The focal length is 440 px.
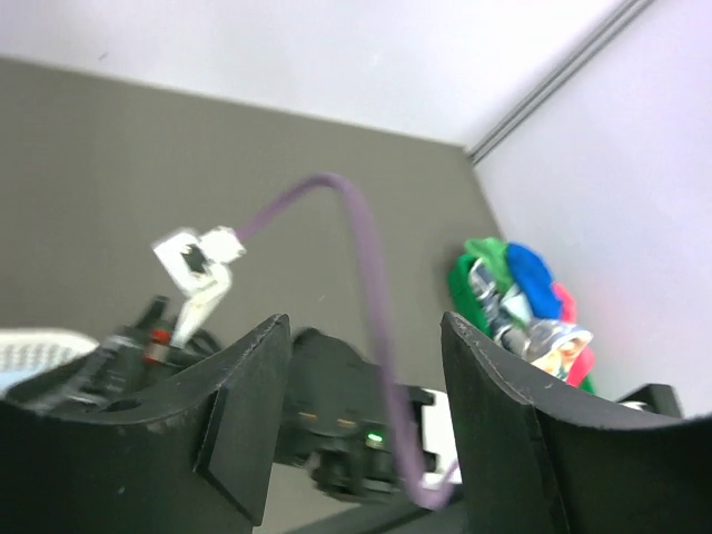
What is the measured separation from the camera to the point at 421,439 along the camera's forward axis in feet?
1.018

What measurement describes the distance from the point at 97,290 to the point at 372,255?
0.432 m

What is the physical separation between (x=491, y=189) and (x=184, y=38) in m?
0.782

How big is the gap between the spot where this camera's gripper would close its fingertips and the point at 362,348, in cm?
55.3

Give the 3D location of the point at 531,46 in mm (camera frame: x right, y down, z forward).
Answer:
(344, -449, 873)

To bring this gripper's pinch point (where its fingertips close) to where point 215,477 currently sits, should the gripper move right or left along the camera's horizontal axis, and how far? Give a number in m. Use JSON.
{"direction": "left", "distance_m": 0.027}

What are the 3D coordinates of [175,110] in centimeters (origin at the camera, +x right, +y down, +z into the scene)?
(-31.2, -26.3, 72.2)

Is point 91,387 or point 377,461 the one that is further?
point 377,461

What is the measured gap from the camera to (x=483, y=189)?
1.077 metres

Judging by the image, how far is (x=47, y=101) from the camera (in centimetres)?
61.8

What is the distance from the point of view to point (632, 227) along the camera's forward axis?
33.18 inches

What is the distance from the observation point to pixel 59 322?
501mm

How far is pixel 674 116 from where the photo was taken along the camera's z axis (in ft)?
2.559

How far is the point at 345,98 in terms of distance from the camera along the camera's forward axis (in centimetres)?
87.2

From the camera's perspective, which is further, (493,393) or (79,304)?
(79,304)

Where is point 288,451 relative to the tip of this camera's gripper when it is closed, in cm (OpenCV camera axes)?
(-4.5, 9.1, 11.1)

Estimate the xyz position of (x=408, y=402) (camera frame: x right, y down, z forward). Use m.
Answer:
(0.035, 0.101, 0.325)

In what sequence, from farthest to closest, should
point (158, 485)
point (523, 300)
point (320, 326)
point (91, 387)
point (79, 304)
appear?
point (523, 300) → point (320, 326) → point (79, 304) → point (91, 387) → point (158, 485)

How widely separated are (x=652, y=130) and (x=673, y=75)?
9.8 cm

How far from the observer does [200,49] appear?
27.45 inches

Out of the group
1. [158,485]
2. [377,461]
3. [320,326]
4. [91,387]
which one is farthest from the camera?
[320,326]

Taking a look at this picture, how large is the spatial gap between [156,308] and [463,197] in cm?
81.5

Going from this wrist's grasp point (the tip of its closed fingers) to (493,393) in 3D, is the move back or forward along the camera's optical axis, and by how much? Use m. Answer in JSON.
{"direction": "back", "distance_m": 0.061}

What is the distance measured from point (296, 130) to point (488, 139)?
52.9 centimetres

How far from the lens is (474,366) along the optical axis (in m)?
0.104

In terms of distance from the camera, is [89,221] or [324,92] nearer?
[89,221]

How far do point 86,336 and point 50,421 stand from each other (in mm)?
555
